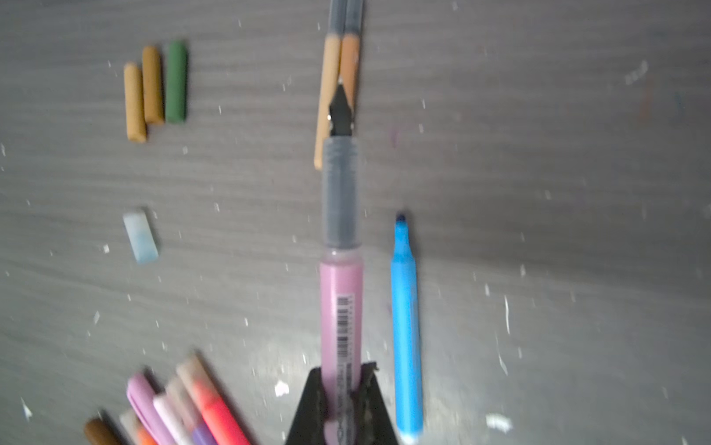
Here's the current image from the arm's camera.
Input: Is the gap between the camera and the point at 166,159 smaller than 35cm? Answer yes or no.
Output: Yes
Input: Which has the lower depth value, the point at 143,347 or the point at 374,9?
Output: The point at 374,9, by the look of it.
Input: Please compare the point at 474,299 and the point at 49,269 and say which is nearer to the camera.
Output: The point at 474,299, it seems.
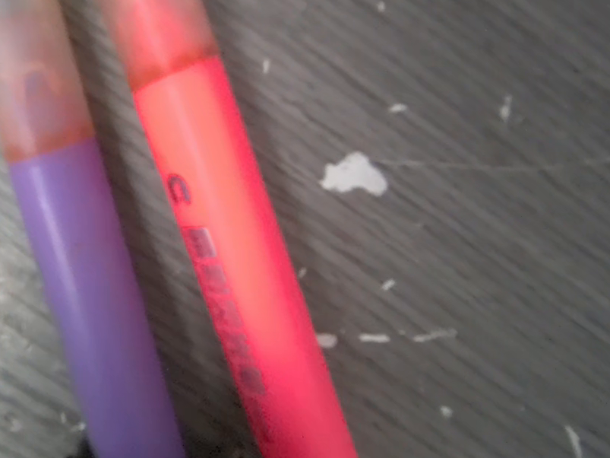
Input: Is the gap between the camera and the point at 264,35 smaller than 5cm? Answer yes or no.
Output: No
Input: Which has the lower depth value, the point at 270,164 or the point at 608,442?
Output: The point at 270,164, by the look of it.
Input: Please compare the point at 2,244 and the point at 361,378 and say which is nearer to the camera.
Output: The point at 2,244, it seems.
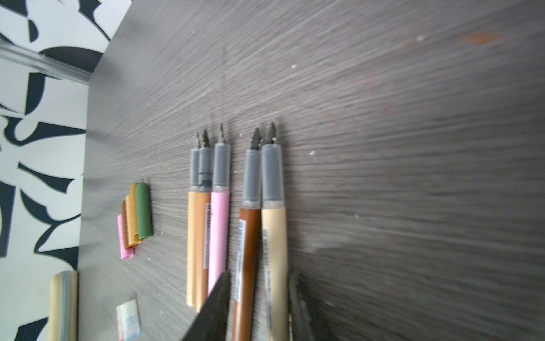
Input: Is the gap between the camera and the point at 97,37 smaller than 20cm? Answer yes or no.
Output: No
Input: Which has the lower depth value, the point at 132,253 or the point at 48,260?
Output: The point at 132,253, by the look of it.
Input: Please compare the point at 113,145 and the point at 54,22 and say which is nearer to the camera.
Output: The point at 113,145, it seems.
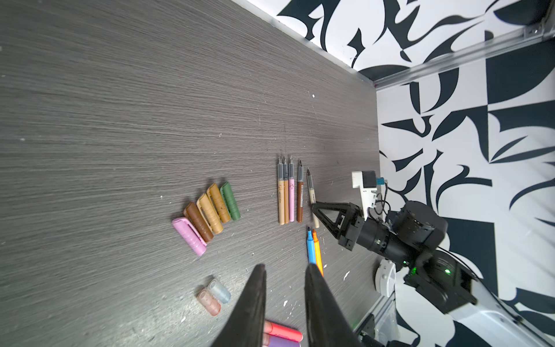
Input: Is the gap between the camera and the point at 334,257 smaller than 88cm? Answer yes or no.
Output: Yes
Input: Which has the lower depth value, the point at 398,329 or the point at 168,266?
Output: The point at 168,266, by the look of it.
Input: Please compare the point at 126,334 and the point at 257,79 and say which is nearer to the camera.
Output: The point at 126,334, it seems.
